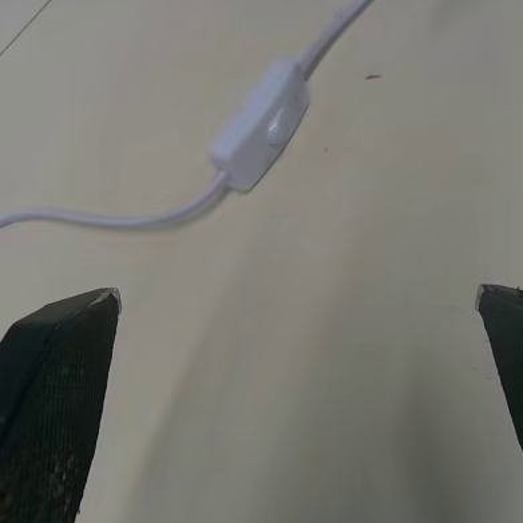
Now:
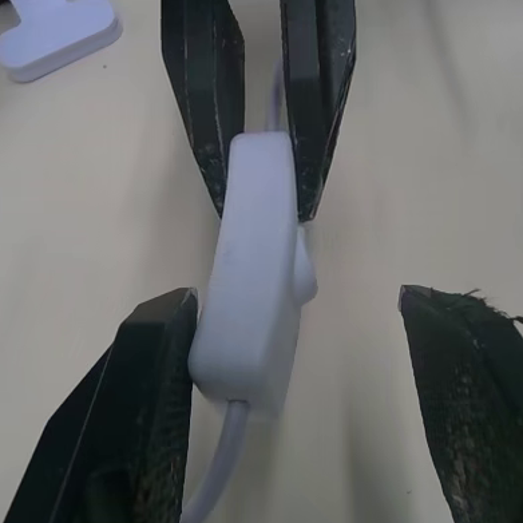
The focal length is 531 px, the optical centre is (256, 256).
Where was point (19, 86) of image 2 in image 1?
out of view
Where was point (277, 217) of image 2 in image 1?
moved
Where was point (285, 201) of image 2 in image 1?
moved
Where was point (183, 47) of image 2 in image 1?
moved
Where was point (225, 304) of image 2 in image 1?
moved
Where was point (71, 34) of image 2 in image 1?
out of view
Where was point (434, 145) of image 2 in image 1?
out of view
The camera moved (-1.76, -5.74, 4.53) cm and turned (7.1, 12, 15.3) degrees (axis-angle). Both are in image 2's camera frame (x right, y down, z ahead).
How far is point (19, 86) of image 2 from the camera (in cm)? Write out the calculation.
Same point in image 1: out of view, so can't triangulate
Estimated depth ≈ 31.2 cm
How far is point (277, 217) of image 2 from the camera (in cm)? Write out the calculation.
Same point in image 1: it moved, so can't triangulate
Estimated depth ≈ 9.1 cm
